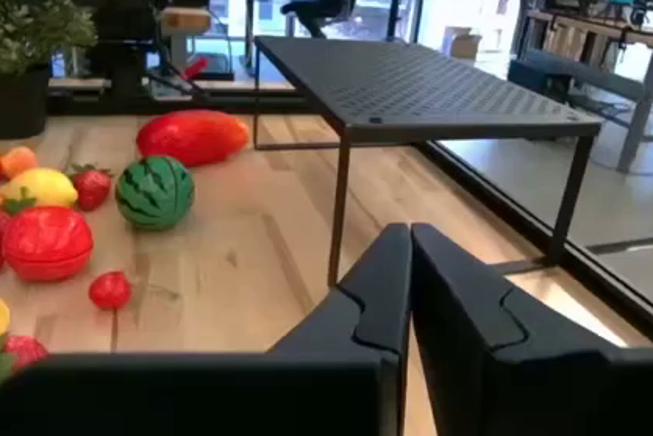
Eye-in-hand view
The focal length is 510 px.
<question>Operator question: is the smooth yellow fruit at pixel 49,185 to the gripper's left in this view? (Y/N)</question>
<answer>Y.</answer>
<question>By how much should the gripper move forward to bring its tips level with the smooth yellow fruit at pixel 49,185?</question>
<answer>Roughly 27.8 centimetres.</answer>
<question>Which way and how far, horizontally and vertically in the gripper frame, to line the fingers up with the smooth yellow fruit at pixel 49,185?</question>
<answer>Left by 26.8 centimetres, down by 10.1 centimetres.</answer>
